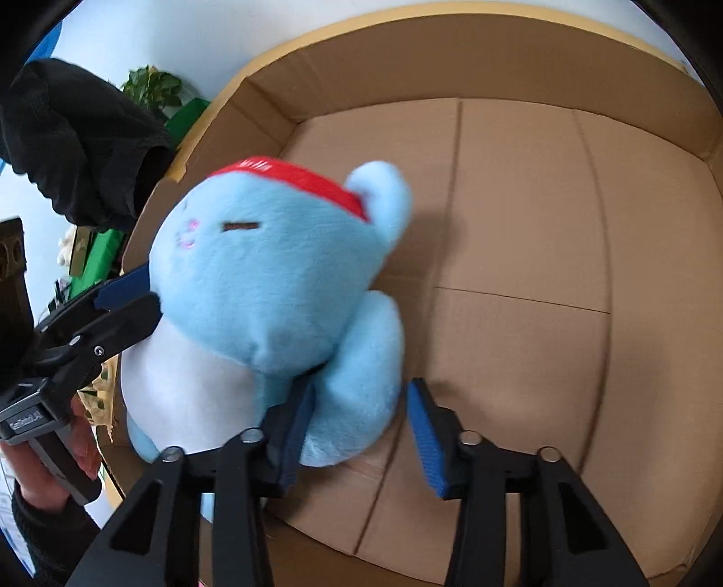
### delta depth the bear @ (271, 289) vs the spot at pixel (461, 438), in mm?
30 millimeters

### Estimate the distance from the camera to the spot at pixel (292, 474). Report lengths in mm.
74 millimeters

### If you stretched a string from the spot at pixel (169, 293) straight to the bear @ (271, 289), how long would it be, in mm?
51 millimeters

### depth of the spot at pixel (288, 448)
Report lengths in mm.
75 millimeters

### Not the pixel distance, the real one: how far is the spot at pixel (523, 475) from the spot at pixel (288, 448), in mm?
71 millimeters

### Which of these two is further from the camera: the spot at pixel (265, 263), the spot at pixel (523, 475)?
the spot at pixel (265, 263)

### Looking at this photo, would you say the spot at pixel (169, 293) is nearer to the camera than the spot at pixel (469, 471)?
no

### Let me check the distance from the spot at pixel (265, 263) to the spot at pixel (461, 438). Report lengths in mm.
95 millimeters

